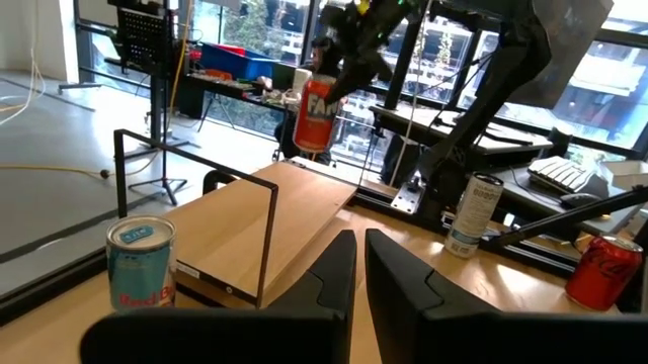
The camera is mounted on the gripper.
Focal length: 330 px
* **the silver can near [482, 193] width (real):** 5.6 cm
* **camera range to the silver can near [482, 193]:** 56.2 cm
* **the silver can near [482, 193] end-to-end length:** 15.5 cm
* **distance from camera to the black frame rail near [119, 132]:** 35.1 cm
